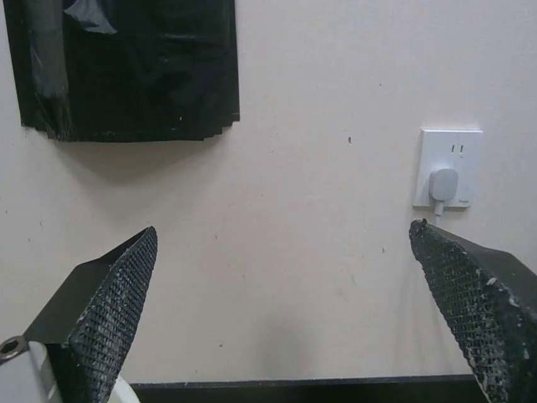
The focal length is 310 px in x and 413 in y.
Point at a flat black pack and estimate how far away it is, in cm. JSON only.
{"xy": [125, 68], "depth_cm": 38.5}
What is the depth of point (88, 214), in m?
0.493
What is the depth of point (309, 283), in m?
0.523
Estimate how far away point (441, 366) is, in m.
0.561
